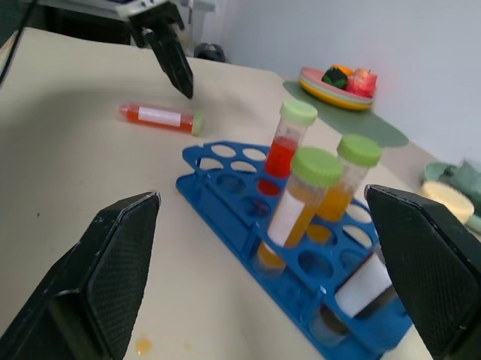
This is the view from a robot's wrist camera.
<question>width of the green cap at (314, 165) in inches? Tell me briefly.</question>
<answer>Probably around 1.3 in.</answer>
